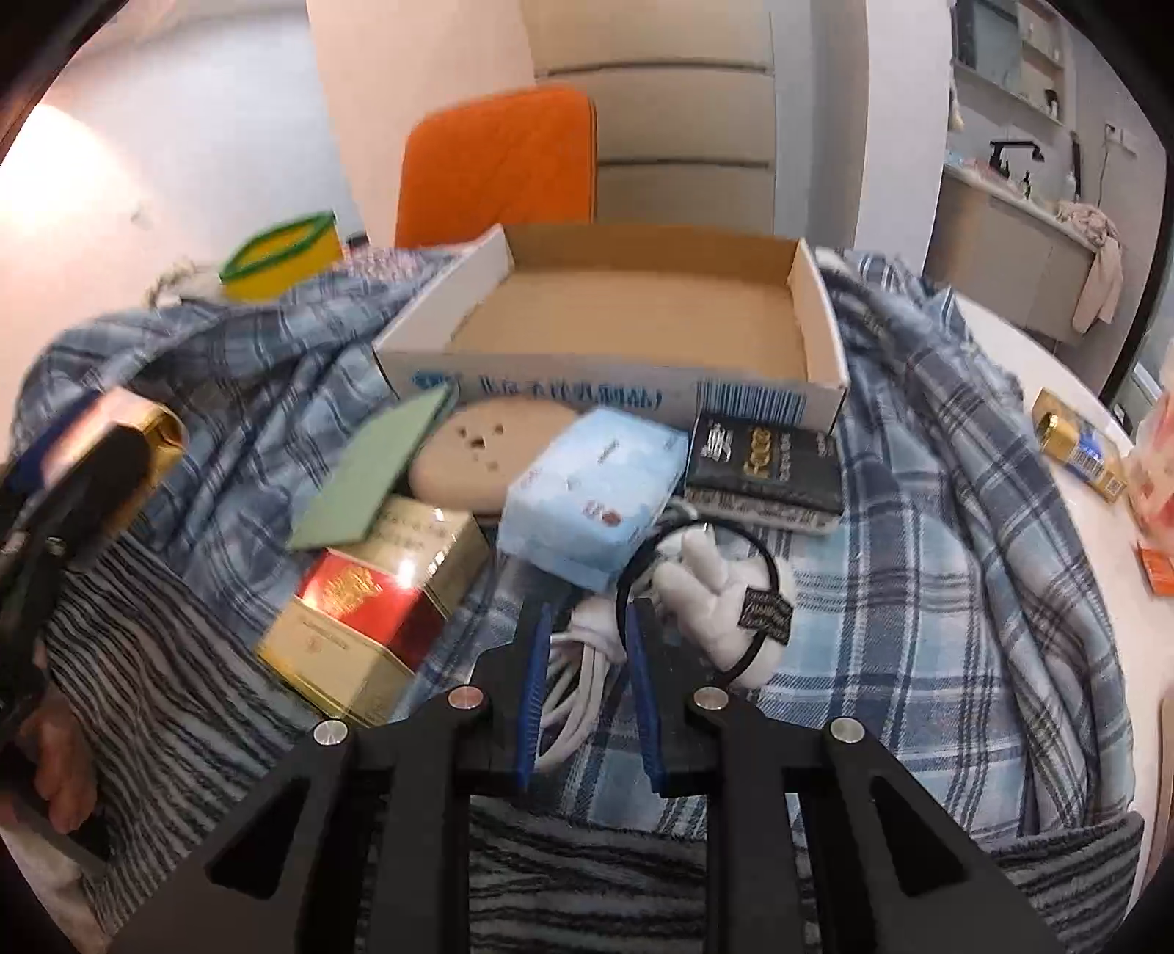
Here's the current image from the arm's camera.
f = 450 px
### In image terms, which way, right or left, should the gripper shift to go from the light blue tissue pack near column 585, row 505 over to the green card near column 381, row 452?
left

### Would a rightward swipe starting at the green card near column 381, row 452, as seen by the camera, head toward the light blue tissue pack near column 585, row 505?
yes

